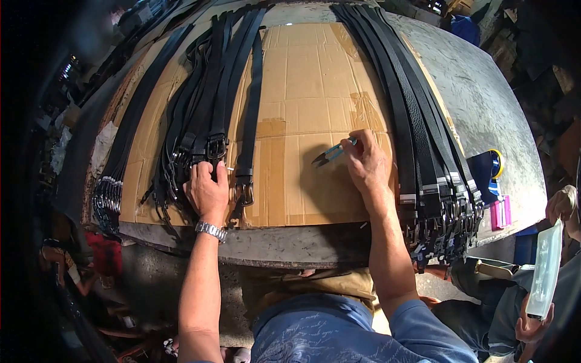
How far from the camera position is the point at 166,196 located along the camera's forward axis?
15.25 inches

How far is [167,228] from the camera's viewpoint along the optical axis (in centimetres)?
36.7

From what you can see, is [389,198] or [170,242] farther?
[170,242]

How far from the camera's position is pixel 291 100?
0.434m

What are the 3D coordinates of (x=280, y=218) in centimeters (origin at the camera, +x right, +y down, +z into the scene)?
(-5.3, 6.2, 36.8)

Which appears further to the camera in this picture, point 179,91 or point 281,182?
point 179,91

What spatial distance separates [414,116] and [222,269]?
1258 mm

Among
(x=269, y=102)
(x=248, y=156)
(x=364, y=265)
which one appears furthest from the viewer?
(x=269, y=102)

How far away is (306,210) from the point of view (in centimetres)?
36.8

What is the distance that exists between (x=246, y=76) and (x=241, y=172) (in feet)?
1.068

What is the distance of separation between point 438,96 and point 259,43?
0.641 metres

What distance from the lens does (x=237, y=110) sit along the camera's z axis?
1.467 feet

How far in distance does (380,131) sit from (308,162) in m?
0.186

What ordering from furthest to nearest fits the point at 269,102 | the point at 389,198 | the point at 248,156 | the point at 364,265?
the point at 269,102 → the point at 248,156 → the point at 364,265 → the point at 389,198

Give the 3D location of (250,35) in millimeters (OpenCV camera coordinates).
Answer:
(-225, -604, 530)

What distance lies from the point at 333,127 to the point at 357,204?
0.181 m

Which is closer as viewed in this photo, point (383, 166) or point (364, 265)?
point (383, 166)

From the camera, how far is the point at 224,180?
36.7cm

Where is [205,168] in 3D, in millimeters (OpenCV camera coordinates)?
(-210, -38, 345)

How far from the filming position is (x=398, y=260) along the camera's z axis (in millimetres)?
293

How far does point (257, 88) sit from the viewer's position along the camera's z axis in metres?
0.451

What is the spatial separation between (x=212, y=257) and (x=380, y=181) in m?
0.341

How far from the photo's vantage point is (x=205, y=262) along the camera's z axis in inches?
11.24
